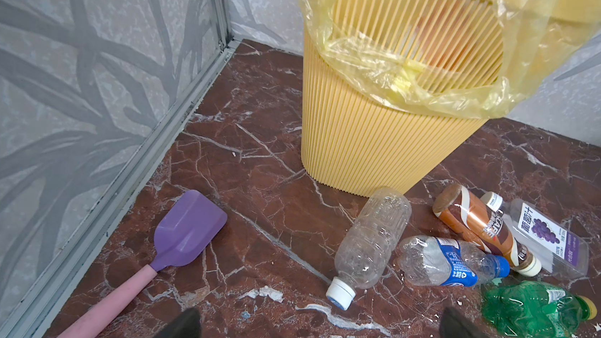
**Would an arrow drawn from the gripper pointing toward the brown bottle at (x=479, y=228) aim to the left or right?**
right

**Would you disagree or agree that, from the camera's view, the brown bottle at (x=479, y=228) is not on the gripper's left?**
agree

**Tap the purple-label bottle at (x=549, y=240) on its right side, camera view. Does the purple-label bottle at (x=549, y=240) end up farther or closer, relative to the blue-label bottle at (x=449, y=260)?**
closer

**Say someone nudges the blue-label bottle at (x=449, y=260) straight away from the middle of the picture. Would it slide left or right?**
right

